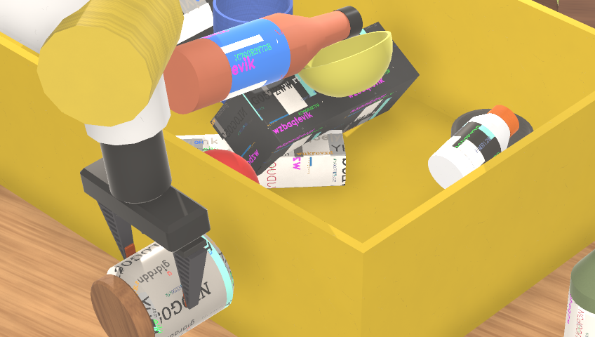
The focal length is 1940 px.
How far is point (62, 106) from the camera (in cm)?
144.2
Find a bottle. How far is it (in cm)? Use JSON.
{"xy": [251, 56], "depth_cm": 174.4}
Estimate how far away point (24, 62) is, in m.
1.75
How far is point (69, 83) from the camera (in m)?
1.43
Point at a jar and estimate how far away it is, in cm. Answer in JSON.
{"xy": [158, 294], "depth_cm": 155.6}
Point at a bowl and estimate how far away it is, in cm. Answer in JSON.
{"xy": [351, 68], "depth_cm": 179.6}
